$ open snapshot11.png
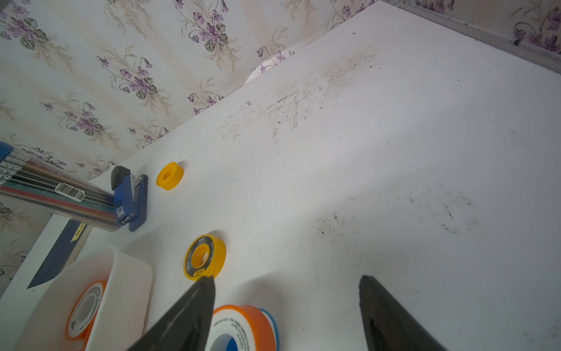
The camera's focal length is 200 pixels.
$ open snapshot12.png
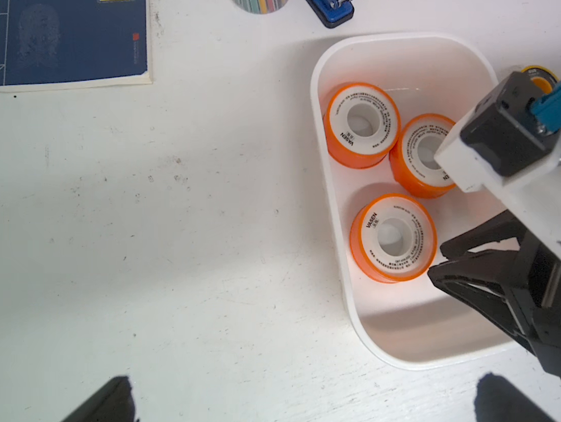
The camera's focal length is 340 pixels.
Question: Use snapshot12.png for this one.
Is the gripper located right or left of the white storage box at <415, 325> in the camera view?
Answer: left

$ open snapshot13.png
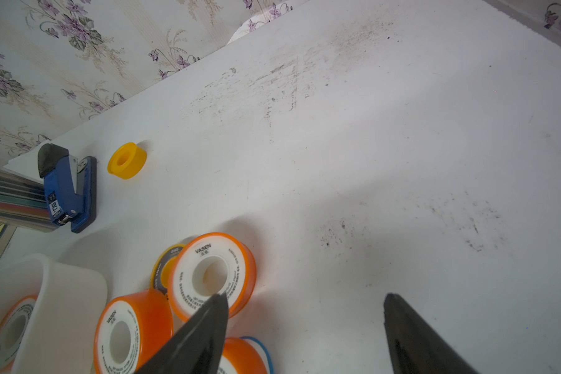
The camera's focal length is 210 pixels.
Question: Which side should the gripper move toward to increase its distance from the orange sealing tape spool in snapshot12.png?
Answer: left

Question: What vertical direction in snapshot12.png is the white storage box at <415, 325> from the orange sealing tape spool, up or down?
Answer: down

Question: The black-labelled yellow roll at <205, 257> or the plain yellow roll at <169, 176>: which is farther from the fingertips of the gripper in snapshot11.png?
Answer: the plain yellow roll

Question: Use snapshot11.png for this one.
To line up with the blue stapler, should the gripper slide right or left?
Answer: left

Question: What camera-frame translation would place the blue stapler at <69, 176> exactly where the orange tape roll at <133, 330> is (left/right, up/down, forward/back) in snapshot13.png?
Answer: 0.226 m to the right, 0.129 m down, 0.155 m back

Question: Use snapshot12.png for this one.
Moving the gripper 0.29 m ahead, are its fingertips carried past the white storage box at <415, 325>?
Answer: yes

